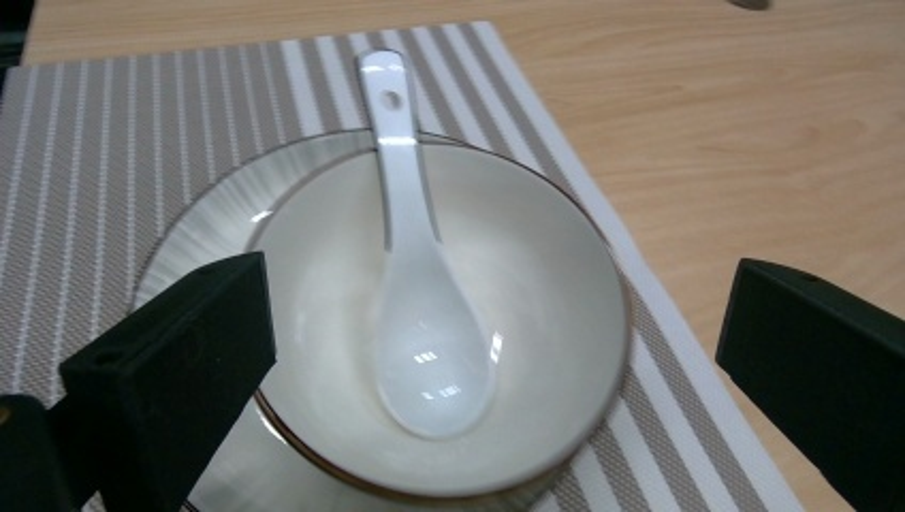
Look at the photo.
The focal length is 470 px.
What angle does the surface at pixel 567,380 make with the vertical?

29°.

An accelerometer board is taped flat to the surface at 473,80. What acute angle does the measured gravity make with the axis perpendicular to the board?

0°.

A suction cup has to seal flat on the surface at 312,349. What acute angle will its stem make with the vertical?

35°.

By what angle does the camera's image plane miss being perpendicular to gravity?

33°.

